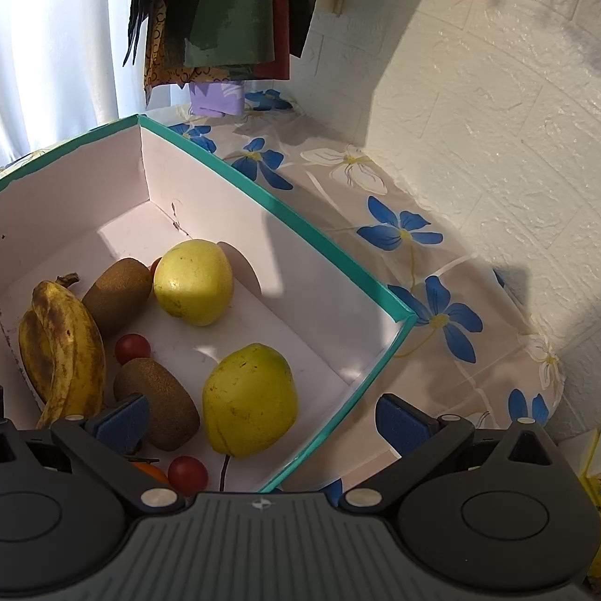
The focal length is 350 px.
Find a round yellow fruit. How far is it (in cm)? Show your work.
Position in the image: (194, 278)
Opposite edges: (180, 318), (210, 241)
Apparent span = sqrt((210 - 180)**2 + (318 - 241)**2) = 83 px
Physical span ~ 6.2 cm
Distance = focal length * physical span / apparent span = 350 * 6.2 / 83 = 26.1 cm
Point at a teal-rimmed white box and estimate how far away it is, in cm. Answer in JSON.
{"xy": [303, 232], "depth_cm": 20.6}
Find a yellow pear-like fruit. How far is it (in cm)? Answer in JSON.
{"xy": [250, 399], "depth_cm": 19.5}
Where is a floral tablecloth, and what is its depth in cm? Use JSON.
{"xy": [405, 232], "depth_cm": 36.4}
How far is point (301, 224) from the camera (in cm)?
20.4
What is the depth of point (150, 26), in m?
0.237
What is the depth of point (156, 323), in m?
0.275
